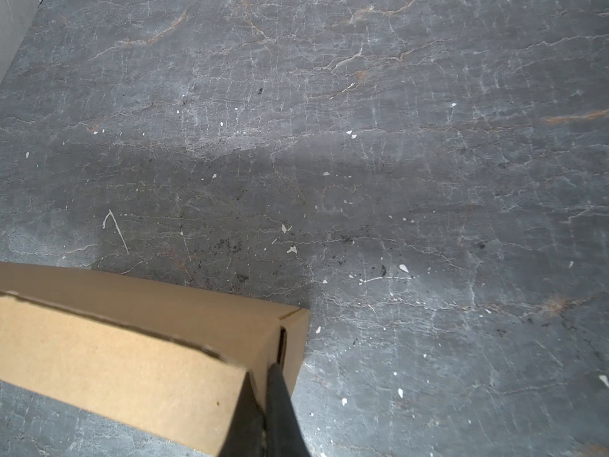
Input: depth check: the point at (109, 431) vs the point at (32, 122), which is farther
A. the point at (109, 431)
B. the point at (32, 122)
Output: B
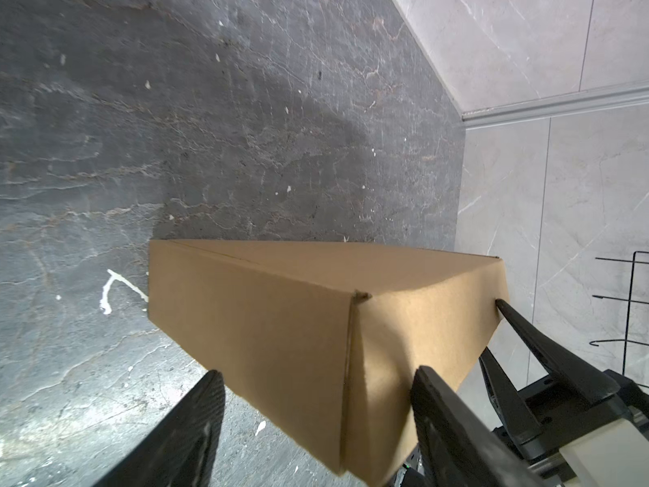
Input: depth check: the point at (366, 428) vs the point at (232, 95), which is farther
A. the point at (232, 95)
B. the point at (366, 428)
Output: A
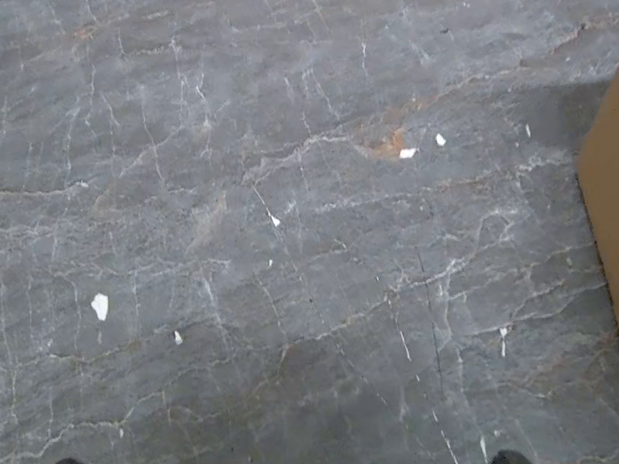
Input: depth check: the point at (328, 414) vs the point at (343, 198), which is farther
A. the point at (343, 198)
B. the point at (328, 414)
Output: A
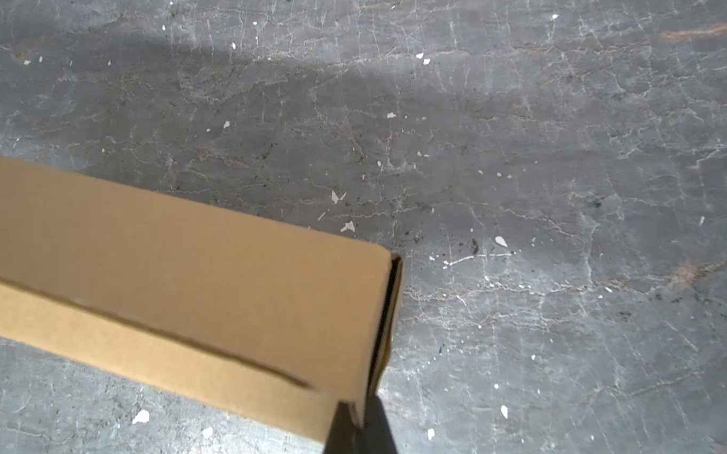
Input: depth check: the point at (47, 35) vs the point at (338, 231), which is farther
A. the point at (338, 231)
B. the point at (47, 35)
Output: B
